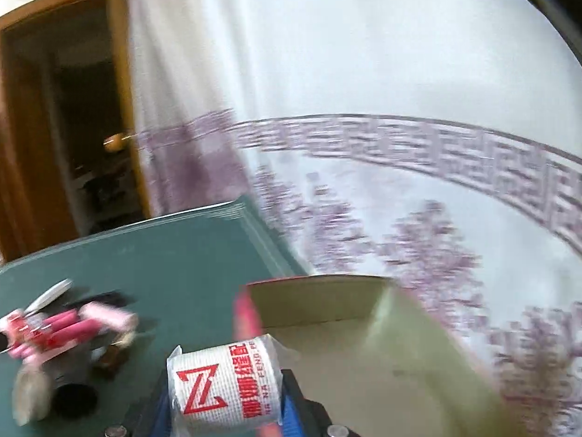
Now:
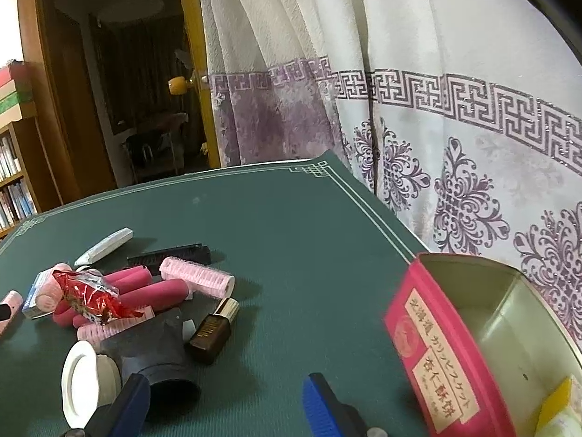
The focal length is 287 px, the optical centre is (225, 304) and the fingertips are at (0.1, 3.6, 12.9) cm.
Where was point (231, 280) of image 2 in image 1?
[133, 318]
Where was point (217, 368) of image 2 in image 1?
[118, 383]
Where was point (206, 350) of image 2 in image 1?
[106, 369]
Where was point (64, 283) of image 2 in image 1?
[17, 325]
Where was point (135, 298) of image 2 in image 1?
[61, 335]
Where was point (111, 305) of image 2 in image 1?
[46, 340]
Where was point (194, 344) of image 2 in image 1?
[98, 365]
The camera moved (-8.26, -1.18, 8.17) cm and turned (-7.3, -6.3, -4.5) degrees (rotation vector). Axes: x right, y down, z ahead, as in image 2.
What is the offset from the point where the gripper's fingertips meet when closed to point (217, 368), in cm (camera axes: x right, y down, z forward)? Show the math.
Match in image 1: (118, 383)
Lens distortion: too large to triangulate
Depth by eye ≈ 21.7 cm
Right of the camera = (x − centre x) × depth / focal length = (217 − 225) × 21.7 / 287 = -0.6 cm
Down from the camera = (y − centre y) × depth / focal length = (368 − 304) × 21.7 / 287 = 4.8 cm
From the fingertips = (right, down, depth) − fingertips = (-0.6, 4.8, 21.7) − (0.1, 3.6, 12.9) = (-0.7, 1.2, 8.8) cm
Between the fingers? no
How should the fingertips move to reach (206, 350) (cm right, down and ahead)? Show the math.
Match in image 1: (106, 369)
Lens distortion: too large to triangulate
Depth by eye ≈ 21.0 cm
Right of the camera = (x − centre x) × depth / focal length = (206 − 225) × 21.0 / 287 = -1.4 cm
Down from the camera = (y − centre y) × depth / focal length = (350 − 304) × 21.0 / 287 = 3.4 cm
From the fingertips = (right, down, depth) − fingertips = (-1.4, 3.4, 21.0) − (0.1, 3.6, 12.9) = (-1.5, -0.2, 8.1) cm
Between the fingers? no
